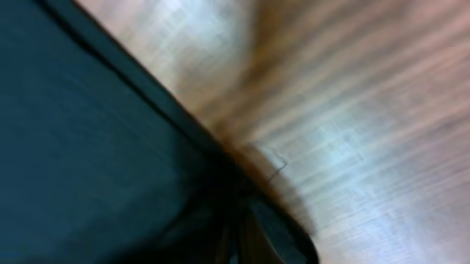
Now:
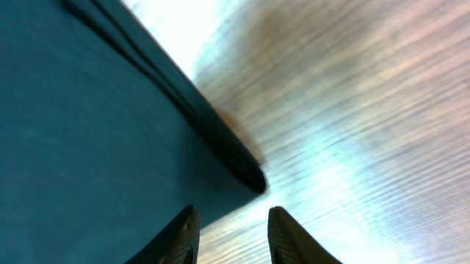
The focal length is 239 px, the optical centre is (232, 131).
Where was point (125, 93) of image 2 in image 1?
[53, 68]
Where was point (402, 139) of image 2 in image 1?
[435, 111]
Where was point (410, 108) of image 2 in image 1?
[448, 65]
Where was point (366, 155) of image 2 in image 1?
[383, 135]
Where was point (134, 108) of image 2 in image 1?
[69, 88]
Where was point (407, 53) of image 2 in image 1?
out of view
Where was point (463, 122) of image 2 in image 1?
out of view
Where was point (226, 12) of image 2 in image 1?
out of view
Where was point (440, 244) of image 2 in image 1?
out of view
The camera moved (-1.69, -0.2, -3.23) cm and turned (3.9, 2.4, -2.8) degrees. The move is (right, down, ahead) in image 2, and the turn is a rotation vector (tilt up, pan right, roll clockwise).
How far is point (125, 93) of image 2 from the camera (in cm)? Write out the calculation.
In image 1: (53, 68)
Lens distortion: small
Without the rotation = (53, 68) rotated by (-3.9, -2.4, 2.8) degrees = (43, 74)
Disparity in x = 43 - 125 = -82 px
Pixels from centre = 43 - 232 = -189 px
Depth = (focal length * move right - pixels from centre * move ahead) / disparity = (239 * (-1.69) - (-189) * (-3.23)) / (-82) = (-403.91 - 610.47) / (-82) = -1014.38 / (-82) = 12.4 cm
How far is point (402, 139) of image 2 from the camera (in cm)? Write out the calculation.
In image 1: (435, 111)
Lens distortion: small
Without the rotation = (435, 111) rotated by (-3.9, -2.4, 2.8) degrees = (418, 137)
Disparity in x = 418 - 402 = 16 px
Pixels from centre = 418 - 232 = 186 px
Depth = (focal length * move right - pixels from centre * move ahead) / disparity = (239 * (-1.69) - 186 * (-3.23)) / 16 = (-403.91 - (-600.78)) / 16 = 196.87 / 16 = 12.3 cm
